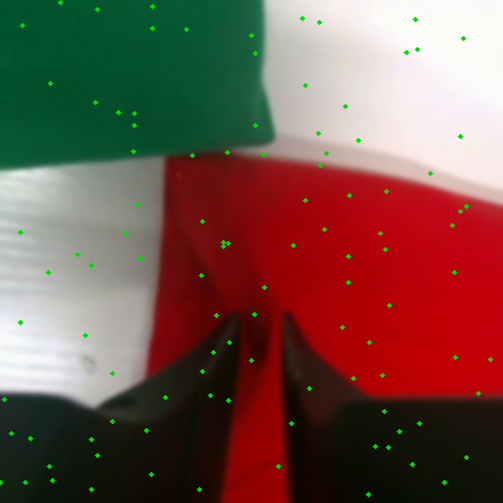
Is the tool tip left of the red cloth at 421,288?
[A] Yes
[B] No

A

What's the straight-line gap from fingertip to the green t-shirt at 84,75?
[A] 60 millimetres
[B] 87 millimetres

B

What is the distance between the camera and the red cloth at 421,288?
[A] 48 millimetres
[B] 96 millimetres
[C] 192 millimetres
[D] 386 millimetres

C

